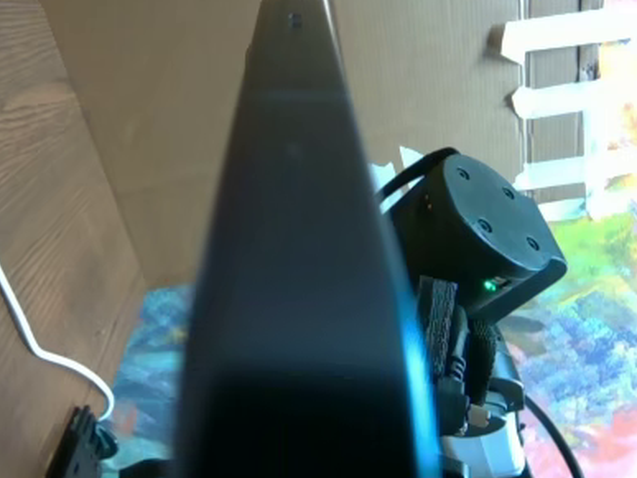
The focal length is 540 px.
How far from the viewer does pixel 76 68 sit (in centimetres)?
84.6

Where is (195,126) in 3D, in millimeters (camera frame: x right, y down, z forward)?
(-215, -195, 910)

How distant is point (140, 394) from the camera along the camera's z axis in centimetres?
92.4

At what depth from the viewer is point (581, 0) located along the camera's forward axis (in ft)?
3.035

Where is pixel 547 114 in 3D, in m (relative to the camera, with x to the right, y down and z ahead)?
(0.396, -0.218, 0.998)

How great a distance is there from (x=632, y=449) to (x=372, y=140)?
3.322 feet

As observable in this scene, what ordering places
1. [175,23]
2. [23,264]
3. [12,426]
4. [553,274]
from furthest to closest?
[175,23] → [23,264] → [12,426] → [553,274]

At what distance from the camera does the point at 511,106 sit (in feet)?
3.217

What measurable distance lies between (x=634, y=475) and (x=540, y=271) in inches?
57.68

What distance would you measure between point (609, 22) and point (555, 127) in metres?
0.181

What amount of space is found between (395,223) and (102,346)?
67.4 centimetres

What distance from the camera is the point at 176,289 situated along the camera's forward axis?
3.449 feet

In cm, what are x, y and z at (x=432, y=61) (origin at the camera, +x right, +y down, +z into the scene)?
(18.5, -29.4, 92.5)

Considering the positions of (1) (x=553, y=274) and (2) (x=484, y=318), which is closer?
(1) (x=553, y=274)

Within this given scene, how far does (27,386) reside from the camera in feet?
1.823

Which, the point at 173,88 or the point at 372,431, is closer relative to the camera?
the point at 372,431

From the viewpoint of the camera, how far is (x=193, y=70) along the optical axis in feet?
2.858

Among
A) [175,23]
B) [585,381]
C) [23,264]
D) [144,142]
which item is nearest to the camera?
[23,264]

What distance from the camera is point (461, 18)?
90.6 centimetres

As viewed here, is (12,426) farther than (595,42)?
No

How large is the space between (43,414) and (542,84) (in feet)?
3.038

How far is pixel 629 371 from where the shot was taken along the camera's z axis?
1.263 meters

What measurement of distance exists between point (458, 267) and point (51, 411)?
1.853 feet
